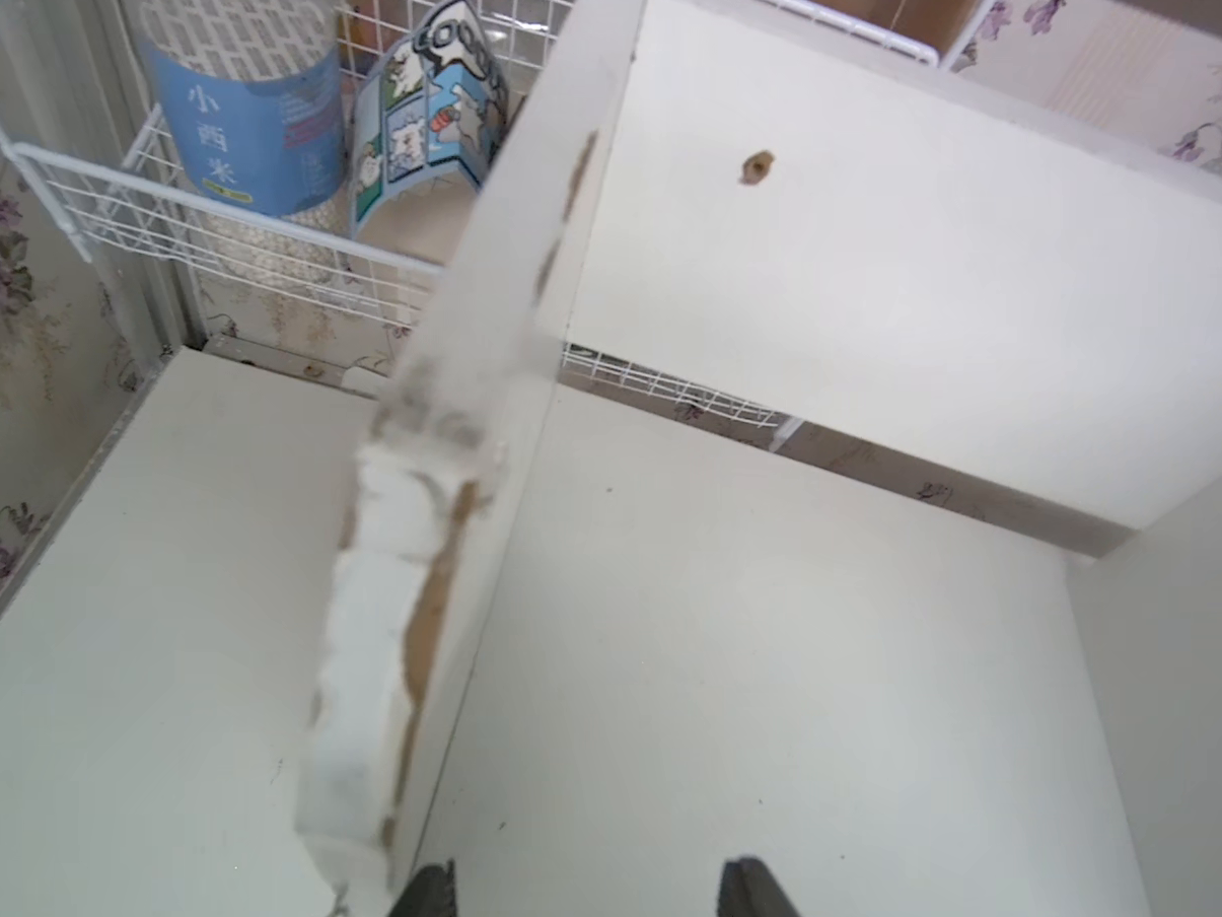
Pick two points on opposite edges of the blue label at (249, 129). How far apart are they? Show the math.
Actual size ≈ 5.6 cm
Edges: (168, 129), (343, 131)
Size in pixels = √((343 - 168)² + (131 - 129)²) = 175 px
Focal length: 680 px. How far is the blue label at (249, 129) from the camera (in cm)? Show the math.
Distance from the camera = focal length × actual size / size in pixels = 680 × 5.6 / 175 = 21.8 cm
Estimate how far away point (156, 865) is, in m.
0.337
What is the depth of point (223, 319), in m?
0.537
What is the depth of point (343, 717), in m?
0.068
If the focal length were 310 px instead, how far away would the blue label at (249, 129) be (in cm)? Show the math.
Distance from the camera = focal length × actual size / size in pixels = 310 × 5.6 / 175 = 9.9 cm
